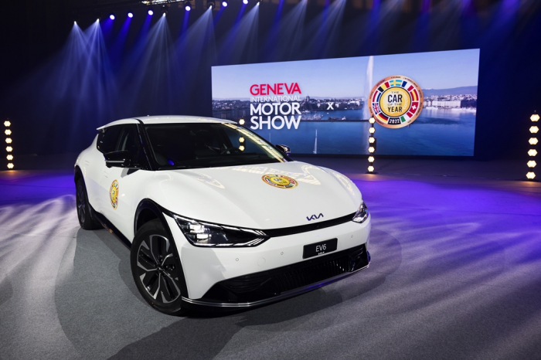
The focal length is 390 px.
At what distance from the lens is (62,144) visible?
598 inches

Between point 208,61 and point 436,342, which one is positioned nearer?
point 436,342

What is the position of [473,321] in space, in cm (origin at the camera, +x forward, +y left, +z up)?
(238, -123, -86)

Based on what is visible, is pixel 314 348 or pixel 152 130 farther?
pixel 152 130

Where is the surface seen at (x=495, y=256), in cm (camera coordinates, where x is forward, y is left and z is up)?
(350, -200, -68)

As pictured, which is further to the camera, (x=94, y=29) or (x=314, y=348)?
(x=94, y=29)

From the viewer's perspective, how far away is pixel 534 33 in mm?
11047

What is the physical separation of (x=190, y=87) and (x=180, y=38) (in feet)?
5.84

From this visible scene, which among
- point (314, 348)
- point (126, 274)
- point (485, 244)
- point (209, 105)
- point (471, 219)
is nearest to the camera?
point (314, 348)

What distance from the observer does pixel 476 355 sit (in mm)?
2035

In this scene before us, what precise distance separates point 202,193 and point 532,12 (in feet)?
40.9

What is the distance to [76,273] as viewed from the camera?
3195 mm

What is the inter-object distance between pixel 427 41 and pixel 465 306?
36.1 feet

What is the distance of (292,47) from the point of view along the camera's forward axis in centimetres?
1299

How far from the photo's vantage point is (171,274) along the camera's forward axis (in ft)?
7.70

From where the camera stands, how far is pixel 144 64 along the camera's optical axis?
1498 cm

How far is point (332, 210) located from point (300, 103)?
36.1 feet

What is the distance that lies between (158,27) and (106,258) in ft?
42.2

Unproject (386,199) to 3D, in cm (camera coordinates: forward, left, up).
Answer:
(605, -177, -30)

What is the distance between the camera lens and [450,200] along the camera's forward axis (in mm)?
5926

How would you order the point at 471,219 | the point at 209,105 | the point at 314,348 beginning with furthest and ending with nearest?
the point at 209,105, the point at 471,219, the point at 314,348

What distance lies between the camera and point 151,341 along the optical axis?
2.21 meters

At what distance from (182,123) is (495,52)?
11201 millimetres
